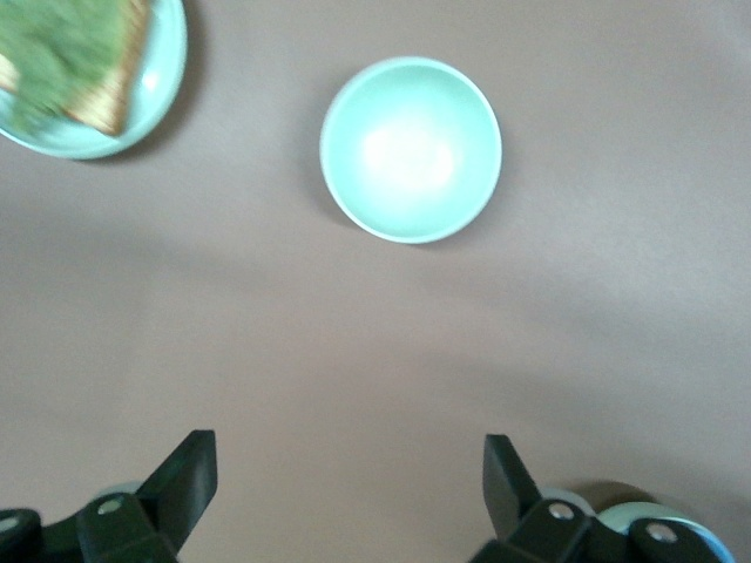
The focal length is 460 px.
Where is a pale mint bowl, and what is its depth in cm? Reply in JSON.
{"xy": [410, 150], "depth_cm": 38.3}
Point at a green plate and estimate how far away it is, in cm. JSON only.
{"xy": [164, 70], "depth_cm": 37.5}
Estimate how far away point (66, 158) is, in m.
0.402
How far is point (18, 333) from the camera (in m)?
0.431
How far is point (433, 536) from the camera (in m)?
0.464
